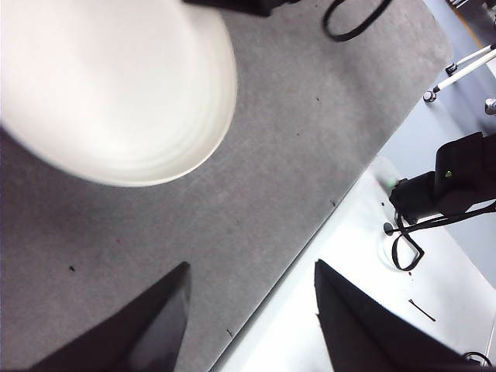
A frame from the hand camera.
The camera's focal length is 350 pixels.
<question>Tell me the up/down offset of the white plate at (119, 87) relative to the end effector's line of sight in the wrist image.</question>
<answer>up by 4.6 cm</answer>
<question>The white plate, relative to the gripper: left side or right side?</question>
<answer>left</answer>
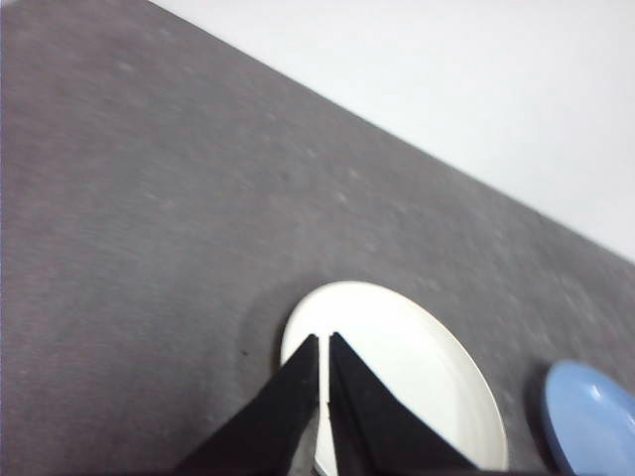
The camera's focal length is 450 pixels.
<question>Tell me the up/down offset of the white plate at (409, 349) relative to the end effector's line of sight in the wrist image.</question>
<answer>down by 16.7 cm</answer>
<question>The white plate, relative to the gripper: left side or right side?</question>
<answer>right</answer>
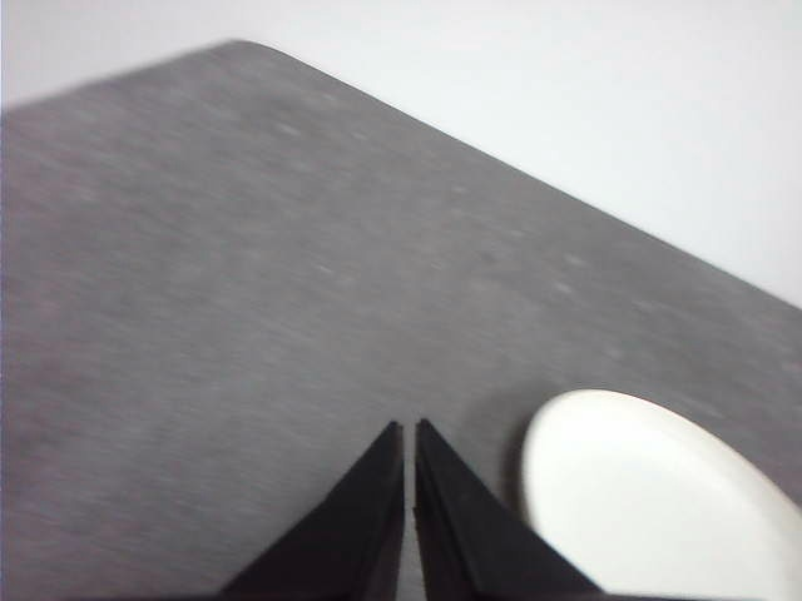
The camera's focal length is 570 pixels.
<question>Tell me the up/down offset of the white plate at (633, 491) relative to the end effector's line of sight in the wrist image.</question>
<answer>down by 14.1 cm</answer>
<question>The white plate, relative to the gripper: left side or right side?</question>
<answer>right</answer>
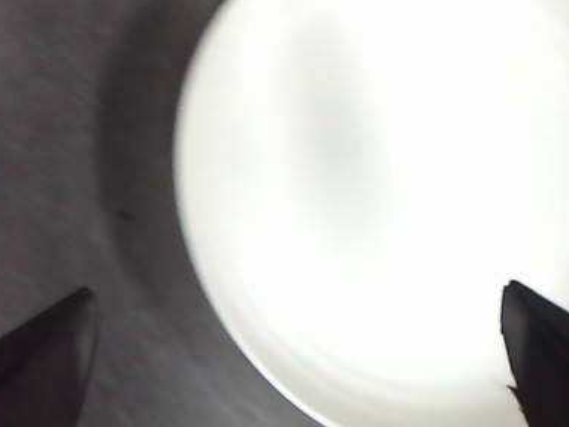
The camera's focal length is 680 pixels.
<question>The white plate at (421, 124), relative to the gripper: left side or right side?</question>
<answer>right</answer>
